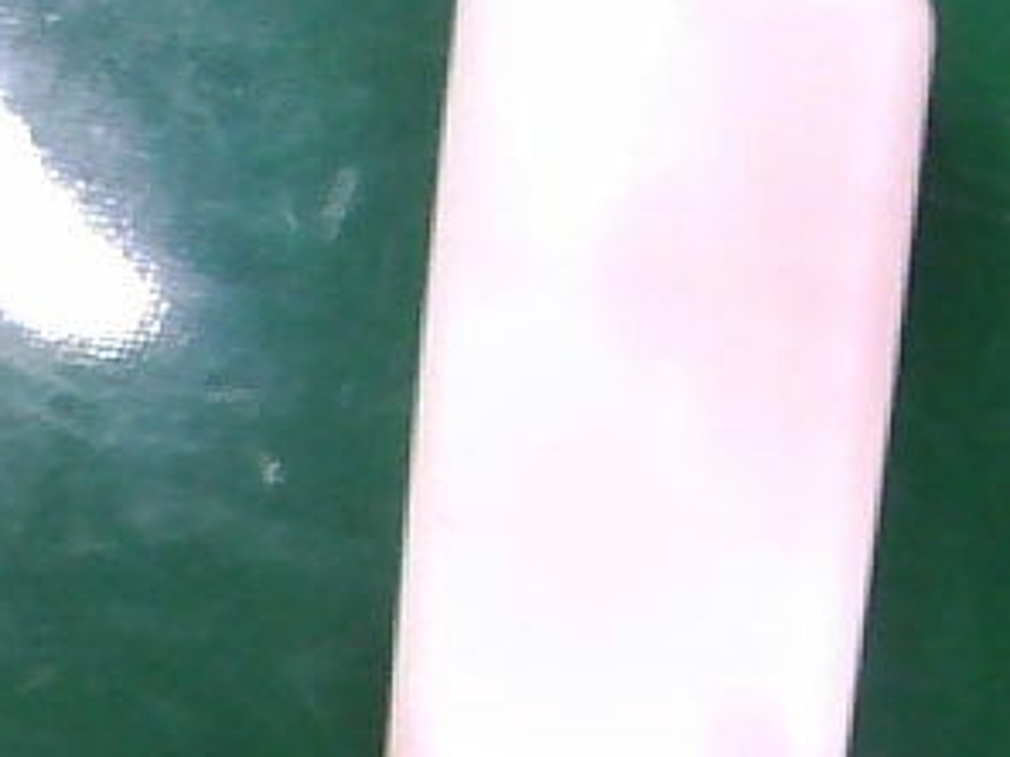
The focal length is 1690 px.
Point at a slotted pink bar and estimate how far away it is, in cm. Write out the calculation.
Position in the image: (690, 63)
Endpoints: (402, 619), (853, 668)
Size in pixels = √((853 − 402)² + (668 − 619)²) = 454 px
Physical size ≈ 3.9 cm
Distance from the camera = focal length × physical size / size in pixels = 1690 × 3.9 / 454 = 14.5 cm
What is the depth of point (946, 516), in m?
0.197
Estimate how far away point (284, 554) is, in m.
0.196
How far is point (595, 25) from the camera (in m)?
0.133
